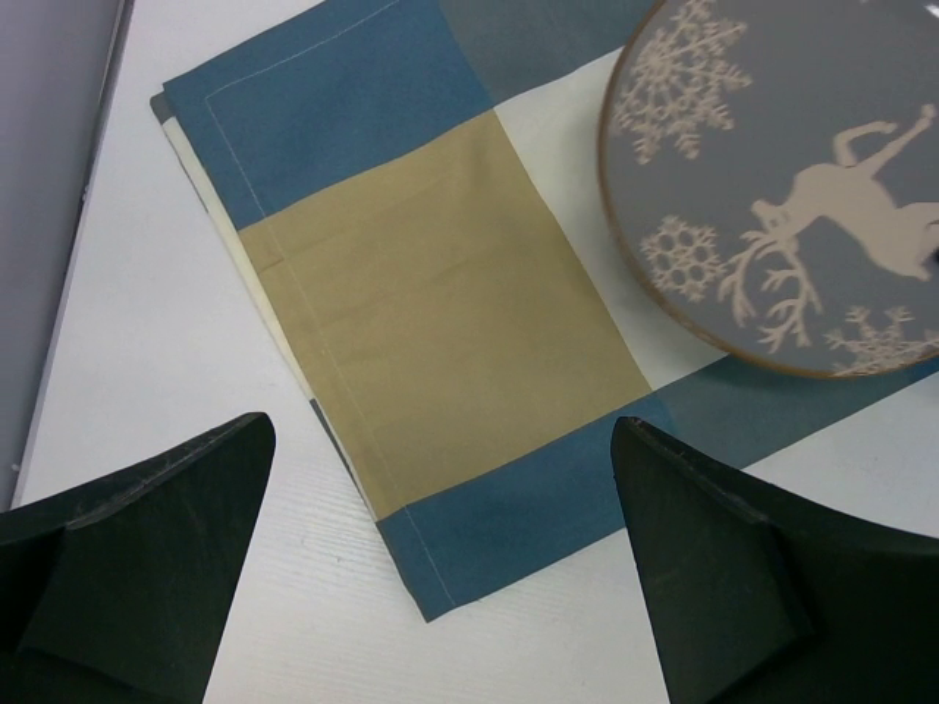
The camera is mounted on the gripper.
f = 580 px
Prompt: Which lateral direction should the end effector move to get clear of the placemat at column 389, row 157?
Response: right

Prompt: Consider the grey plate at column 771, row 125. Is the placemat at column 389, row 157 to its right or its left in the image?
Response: left

